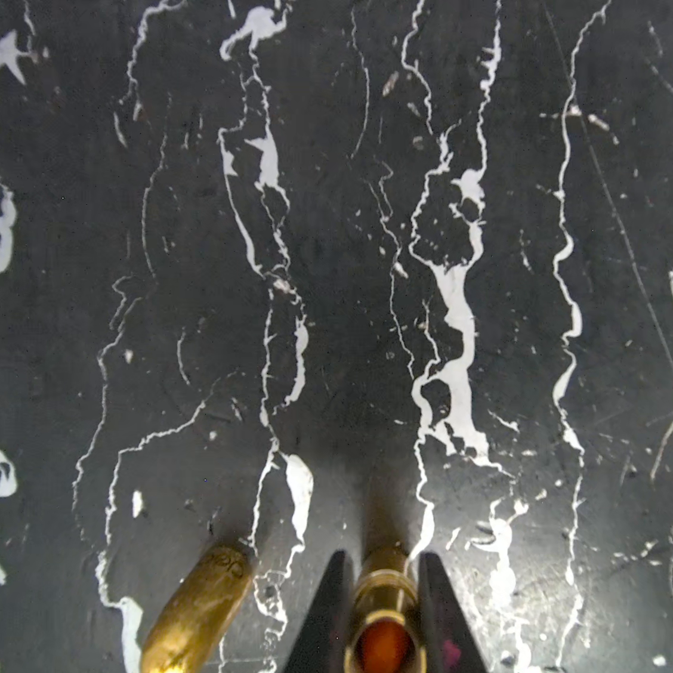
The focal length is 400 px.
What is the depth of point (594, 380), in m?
0.132
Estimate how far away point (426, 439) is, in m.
0.132
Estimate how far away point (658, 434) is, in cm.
13.3
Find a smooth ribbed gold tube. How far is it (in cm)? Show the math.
Location: (196, 617)
Opposite edges: (167, 602), (221, 638)
Size in the image = √((221 - 167)² + (638 - 602)²) = 65 px
True size ≈ 1.8 cm
Depth = focal length × true size / size in the image = 400 × 1.8 / 65 = 11.1 cm
